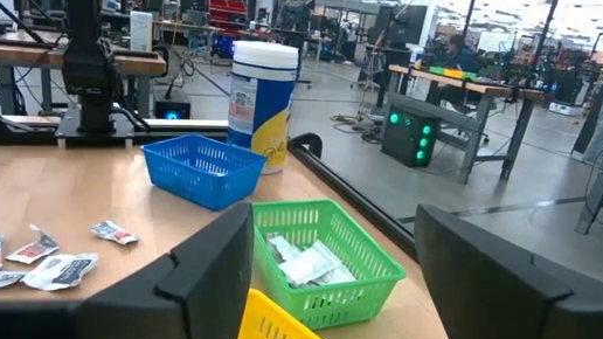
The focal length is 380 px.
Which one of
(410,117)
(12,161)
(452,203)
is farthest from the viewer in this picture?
(410,117)

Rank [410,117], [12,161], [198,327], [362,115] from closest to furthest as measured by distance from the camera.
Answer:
[198,327]
[12,161]
[410,117]
[362,115]

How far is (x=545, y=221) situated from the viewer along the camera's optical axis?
2.468 meters

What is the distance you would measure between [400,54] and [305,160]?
2.658 m

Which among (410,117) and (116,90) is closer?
(116,90)

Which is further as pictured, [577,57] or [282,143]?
[577,57]

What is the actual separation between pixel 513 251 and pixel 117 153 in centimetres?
68.5

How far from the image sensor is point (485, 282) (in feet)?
0.235

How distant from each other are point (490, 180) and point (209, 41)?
296.7 centimetres

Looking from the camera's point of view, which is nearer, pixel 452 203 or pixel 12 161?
pixel 12 161

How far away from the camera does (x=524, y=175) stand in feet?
10.678

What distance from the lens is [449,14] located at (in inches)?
158.89

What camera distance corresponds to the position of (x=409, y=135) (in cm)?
308.2

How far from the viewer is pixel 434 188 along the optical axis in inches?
106.05

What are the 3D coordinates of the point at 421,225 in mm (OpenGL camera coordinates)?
(32, -15, -101)

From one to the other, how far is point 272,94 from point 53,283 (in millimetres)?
404

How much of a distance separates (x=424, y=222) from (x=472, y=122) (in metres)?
3.064

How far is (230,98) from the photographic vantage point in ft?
2.123

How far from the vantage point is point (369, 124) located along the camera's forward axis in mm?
3820

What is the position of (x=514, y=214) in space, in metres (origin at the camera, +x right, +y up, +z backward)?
(1.400, -0.295, -2.511)

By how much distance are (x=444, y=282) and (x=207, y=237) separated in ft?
0.178

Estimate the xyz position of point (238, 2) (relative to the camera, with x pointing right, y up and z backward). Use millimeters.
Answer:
(-658, 1750, -3940)

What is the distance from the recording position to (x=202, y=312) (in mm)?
68
